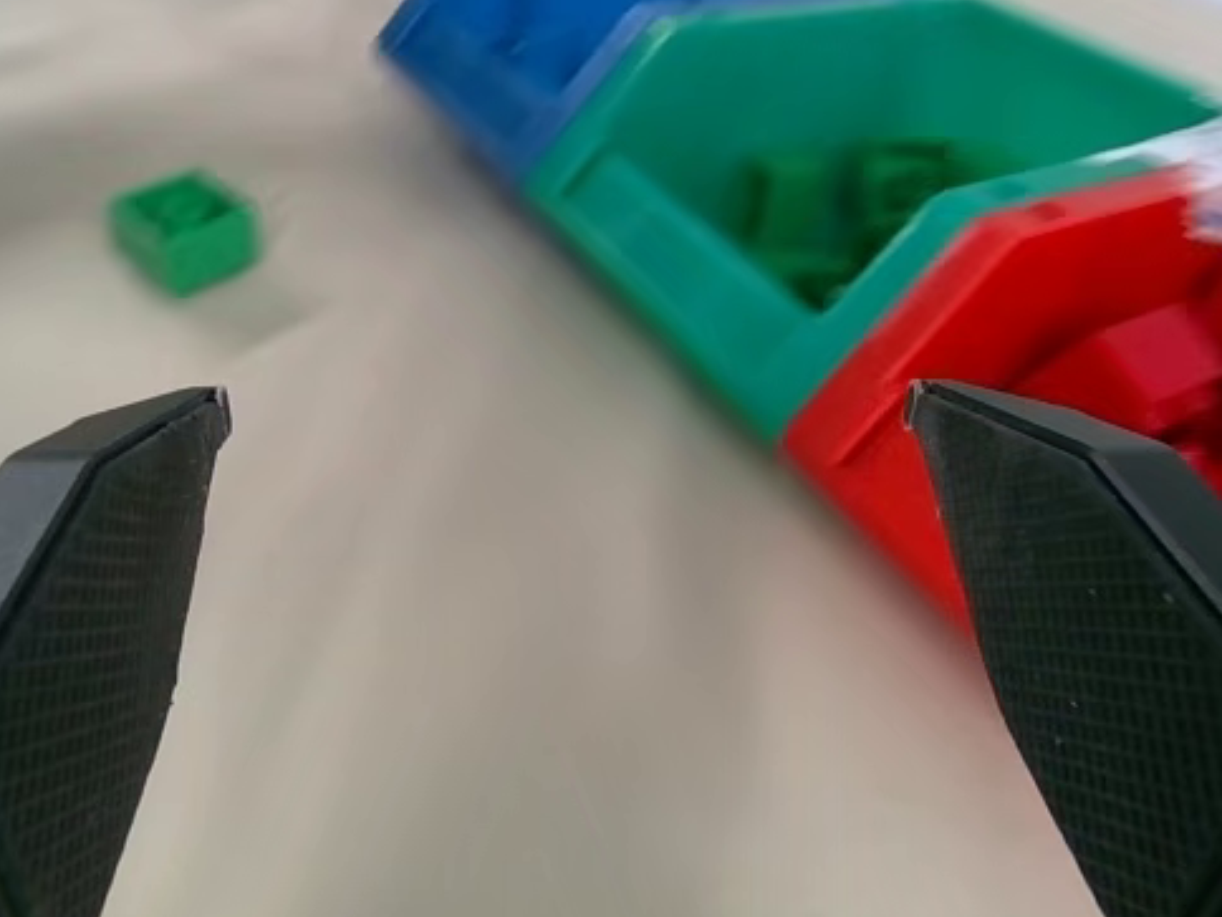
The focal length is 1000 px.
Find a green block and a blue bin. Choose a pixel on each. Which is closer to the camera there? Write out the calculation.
Green block: at (190, 231), depth ~ 27.6 cm
Blue bin: at (531, 3), depth ~ 38.6 cm
Compare the depths: 27.6 < 38.6
Answer: green block
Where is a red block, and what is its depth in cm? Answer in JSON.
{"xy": [1150, 375], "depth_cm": 21.0}
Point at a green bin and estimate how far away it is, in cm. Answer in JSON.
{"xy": [650, 188], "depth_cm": 26.8}
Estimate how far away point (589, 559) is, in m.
0.222
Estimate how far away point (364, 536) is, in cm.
22.2
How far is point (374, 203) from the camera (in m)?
0.334
